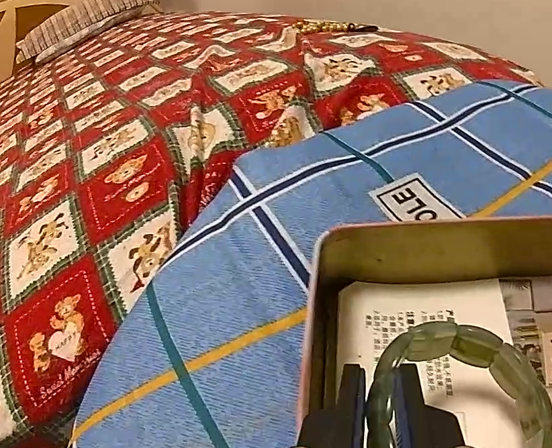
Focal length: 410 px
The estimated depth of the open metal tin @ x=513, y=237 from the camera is 15.7 cm.
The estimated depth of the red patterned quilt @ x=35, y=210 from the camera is 35.4 cm.
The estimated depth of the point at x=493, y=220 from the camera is 15.3 cm.
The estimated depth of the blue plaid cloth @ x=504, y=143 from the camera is 25.2 cm.
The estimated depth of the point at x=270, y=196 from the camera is 24.2 cm.
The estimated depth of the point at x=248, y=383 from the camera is 17.0 cm.
